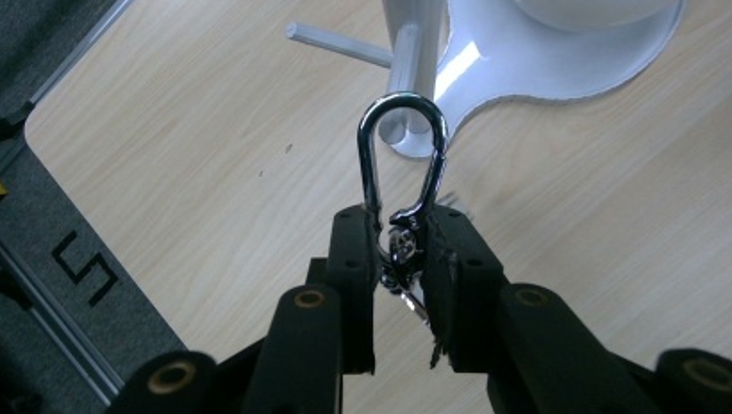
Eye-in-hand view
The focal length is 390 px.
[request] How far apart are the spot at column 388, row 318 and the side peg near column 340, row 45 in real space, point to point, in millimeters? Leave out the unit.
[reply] 223
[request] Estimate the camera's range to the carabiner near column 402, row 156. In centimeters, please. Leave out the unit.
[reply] 31.9
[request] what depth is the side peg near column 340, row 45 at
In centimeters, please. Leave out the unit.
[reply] 17.0
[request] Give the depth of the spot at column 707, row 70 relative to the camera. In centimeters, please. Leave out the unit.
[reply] 28.9
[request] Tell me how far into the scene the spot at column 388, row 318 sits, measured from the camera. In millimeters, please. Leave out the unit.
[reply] 319
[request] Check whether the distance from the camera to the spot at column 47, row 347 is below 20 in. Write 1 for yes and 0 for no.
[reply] 0
